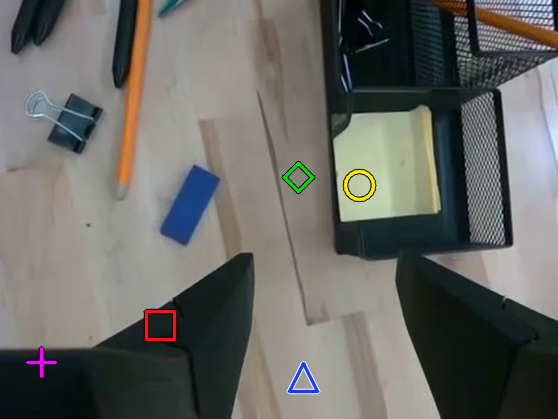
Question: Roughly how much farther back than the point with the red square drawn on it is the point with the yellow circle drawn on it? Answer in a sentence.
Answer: The depth of the point with the yellow circle drawn on it minus the depth of the point with the red square drawn on it comes out to 20.3 centimetres.

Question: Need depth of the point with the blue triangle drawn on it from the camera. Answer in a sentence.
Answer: From the lens, the point with the blue triangle drawn on it is about 26.2 centimetres away.

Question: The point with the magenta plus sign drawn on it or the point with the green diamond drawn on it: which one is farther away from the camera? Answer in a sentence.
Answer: Of the two, the point with the magenta plus sign drawn on it and the point with the green diamond drawn on it, the farther is the point with the green diamond drawn on it.

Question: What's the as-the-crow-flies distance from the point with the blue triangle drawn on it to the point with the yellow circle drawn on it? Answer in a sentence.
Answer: The point with the yellow circle drawn on it lies at a distance from the point with the blue triangle drawn on it of about 14.0 centimetres.

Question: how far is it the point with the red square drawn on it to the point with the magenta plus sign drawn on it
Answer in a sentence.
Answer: The distance of the point with the red square drawn on it from the point with the magenta plus sign drawn on it is about 3.0 centimetres.

